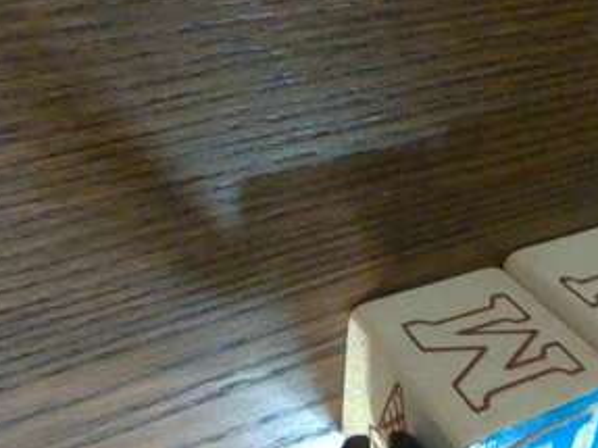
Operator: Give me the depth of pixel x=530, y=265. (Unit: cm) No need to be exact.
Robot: Depth: 11 cm.
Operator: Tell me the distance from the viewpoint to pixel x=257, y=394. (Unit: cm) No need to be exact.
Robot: 11 cm.
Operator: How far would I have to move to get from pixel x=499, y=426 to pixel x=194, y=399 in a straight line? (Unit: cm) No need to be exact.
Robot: About 4 cm, straight-line.
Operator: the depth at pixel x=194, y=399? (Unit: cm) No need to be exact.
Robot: The depth is 10 cm.
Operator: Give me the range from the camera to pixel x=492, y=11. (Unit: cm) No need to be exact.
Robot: It's about 9 cm away.
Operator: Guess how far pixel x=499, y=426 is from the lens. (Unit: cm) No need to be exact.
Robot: That's 8 cm.
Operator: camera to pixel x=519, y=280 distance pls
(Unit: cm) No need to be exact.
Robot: That's 11 cm.
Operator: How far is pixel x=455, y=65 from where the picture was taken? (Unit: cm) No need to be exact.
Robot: Pixel x=455, y=65 sits about 9 cm away.
